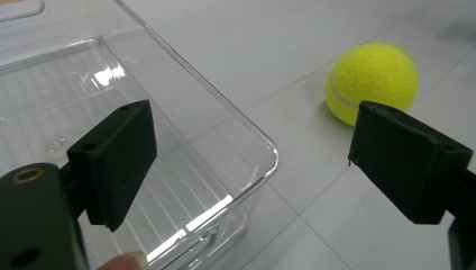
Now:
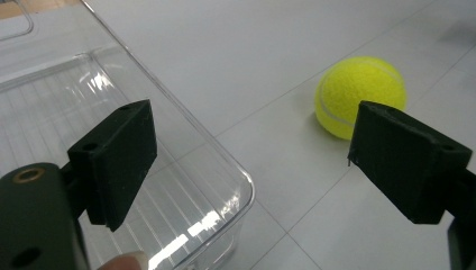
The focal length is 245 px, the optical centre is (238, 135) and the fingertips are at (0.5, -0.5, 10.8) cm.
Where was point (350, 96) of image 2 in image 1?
[363, 81]
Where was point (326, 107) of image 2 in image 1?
[338, 92]
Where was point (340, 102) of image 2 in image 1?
[353, 87]
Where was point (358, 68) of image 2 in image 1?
[372, 53]
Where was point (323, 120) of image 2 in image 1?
[334, 107]
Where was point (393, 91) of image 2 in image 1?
[407, 76]
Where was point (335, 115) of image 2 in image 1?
[347, 100]
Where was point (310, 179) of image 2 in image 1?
[320, 164]
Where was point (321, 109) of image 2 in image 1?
[333, 95]
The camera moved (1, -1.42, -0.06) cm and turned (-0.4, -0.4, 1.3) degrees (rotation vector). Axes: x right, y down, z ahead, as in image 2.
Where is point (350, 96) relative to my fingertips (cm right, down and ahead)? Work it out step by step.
Same point in image 1: (363, 81)
Lens distortion: small
Without the rotation = (363, 81) rotated by (0.4, 0.4, -1.3) degrees = (364, 76)
Parallax in y = 76 - 96 = -20 px
Pixels from centre = 76 - 135 = -59 px
Depth = (focal length * move down - pixels from centre * move ahead) / parallax = (245 * (-1.42) - (-59) * (-0.06)) / (-20) = (-347.9 - 3.54) / (-20) = -351.44 / (-20) = 17.6 cm
Right of the camera = (x - centre x) * depth / focal length = (350 - 238) * 17.6 / 245 = 8.0 cm
Down from the camera = (y - centre y) * depth / focal length = (96 - 135) * 17.6 / 245 = -2.8 cm
From the fingertips = (right, down, depth) - fingertips = (8.0, -2.8, 17.6) - (0.5, -0.5, 10.8) = (7.5, -2.3, 6.8) cm
Would the fingertips close on that exact spot? no
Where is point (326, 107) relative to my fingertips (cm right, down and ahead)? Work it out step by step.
Same point in image 1: (338, 92)
Lens distortion: small
Without the rotation = (338, 92) rotated by (0.4, 0.4, -1.3) degrees = (339, 88)
Parallax in y = 88 - 107 = -19 px
Pixels from centre = 88 - 135 = -47 px
Depth = (focal length * move down - pixels from centre * move ahead) / parallax = (245 * (-1.42) - (-47) * (-0.06)) / (-19) = (-347.9 - 2.82) / (-19) = -350.72 / (-19) = 18.5 cm
Right of the camera = (x - centre x) * depth / focal length = (326 - 238) * 18.5 / 245 = 6.6 cm
Down from the camera = (y - centre y) * depth / focal length = (107 - 135) * 18.5 / 245 = -2.1 cm
From the fingertips = (right, down, depth) - fingertips = (6.6, -2.1, 18.5) - (0.5, -0.5, 10.8) = (6.1, -1.6, 7.7) cm
Would the fingertips close on that exact spot? no
